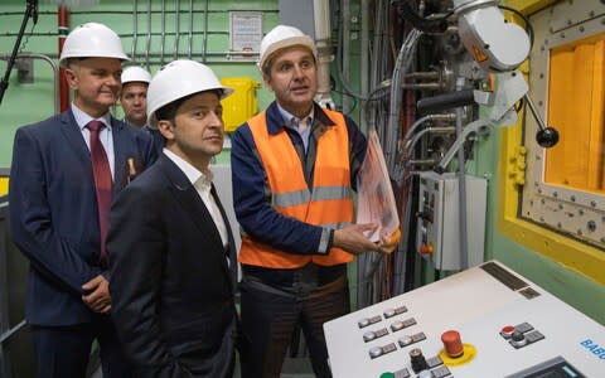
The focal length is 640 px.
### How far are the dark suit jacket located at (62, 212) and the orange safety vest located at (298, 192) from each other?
79.8 cm.

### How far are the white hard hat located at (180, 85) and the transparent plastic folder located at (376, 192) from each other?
66.6 cm.

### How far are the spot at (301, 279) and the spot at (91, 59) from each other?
106.1 cm.

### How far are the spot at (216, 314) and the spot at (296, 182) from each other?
59.0 cm.

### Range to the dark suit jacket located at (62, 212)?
215.0 cm.

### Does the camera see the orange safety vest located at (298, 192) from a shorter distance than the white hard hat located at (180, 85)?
No.

